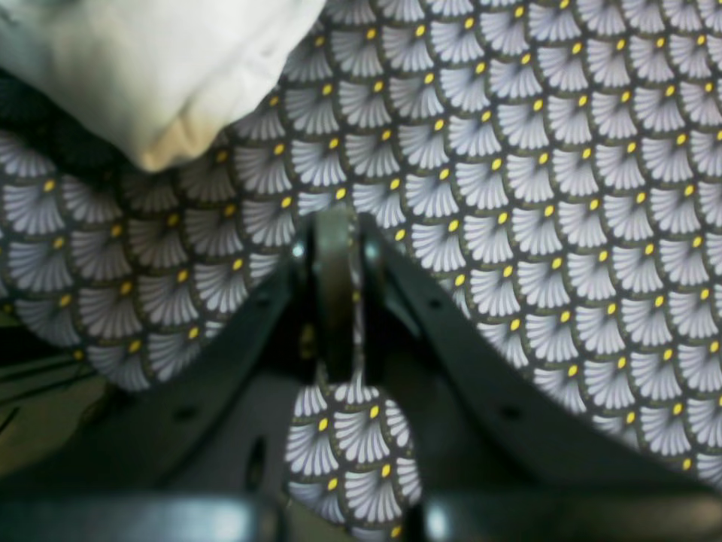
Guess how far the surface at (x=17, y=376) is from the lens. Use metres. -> 0.369 metres
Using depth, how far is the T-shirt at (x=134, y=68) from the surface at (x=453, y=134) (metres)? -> 0.151 metres
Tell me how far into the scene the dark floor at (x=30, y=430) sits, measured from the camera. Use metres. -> 0.760 metres
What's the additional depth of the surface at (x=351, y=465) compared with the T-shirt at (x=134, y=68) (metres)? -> 0.040 metres
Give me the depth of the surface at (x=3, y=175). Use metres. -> 0.191 metres
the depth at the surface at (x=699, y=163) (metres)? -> 0.234 metres
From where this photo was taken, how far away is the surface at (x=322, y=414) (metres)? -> 0.200 metres
